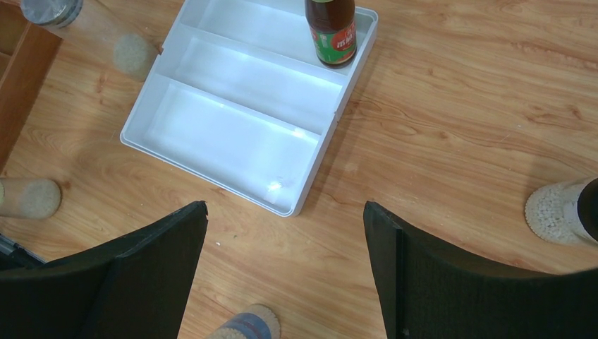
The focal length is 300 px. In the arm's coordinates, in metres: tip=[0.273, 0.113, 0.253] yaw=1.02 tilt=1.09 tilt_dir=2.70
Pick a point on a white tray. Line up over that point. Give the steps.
White tray: at (242, 102)
Where the gripper would land: (329, 223)
Error right in the image ~ -0.119 m
Error up in the image ~ 0.169 m
Image right, in the arm's axes = (cos(yaw), sin(yaw)) = (cos(1.02), sin(1.02)) = (0.523, 0.852)
Image up, in the arm's axes = (-sin(yaw), cos(yaw)) = (-0.852, 0.523)
Move = error right * image right + error up * image up = -0.119 * (0.523, 0.852) + 0.169 * (-0.852, 0.523) = (-0.206, -0.013) m
New position = tip + move = (0.273, 0.113) + (-0.206, -0.013) = (0.067, 0.100) m
Length of the move = sqrt((-0.206)**2 + (-0.013)**2) = 0.206 m
Lined up before the move (within 0.02 m)? 0.206 >= 0.02, so no
